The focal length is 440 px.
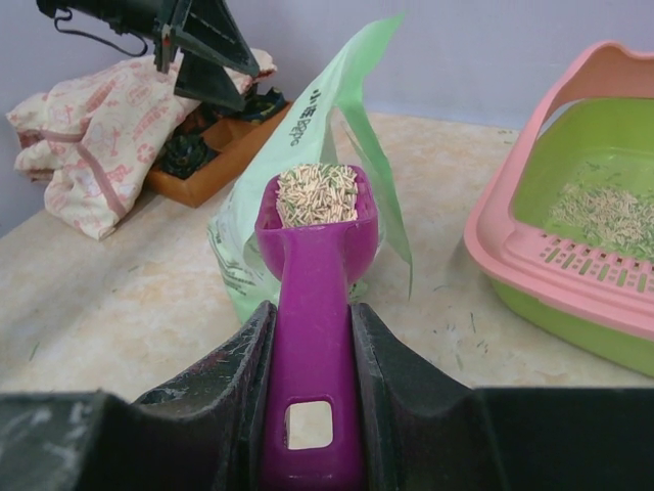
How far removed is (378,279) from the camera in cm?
50.7

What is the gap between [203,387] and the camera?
3.08 inches

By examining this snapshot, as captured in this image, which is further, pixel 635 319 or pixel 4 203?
pixel 4 203

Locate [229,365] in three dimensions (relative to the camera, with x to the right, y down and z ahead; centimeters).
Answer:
(-2.0, 2.4, 9.0)

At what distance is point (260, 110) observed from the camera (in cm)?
75.0

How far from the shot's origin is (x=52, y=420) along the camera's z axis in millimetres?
32

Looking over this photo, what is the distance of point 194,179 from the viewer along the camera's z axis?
658 millimetres

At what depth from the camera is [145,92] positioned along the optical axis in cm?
68.3

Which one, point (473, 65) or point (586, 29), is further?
point (473, 65)

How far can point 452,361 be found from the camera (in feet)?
1.361

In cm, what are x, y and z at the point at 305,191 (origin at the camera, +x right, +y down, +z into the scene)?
(-1.1, -2.7, 22.6)

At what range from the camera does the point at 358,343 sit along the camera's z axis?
108 millimetres

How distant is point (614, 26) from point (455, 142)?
24.3 centimetres

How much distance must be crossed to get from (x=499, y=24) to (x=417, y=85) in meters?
0.165

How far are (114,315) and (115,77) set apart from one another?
423 mm

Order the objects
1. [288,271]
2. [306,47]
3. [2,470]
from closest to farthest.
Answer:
[2,470], [288,271], [306,47]

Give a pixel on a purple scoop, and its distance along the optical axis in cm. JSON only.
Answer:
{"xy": [312, 307], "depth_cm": 13.6}

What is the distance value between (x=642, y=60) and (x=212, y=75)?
48.5 cm
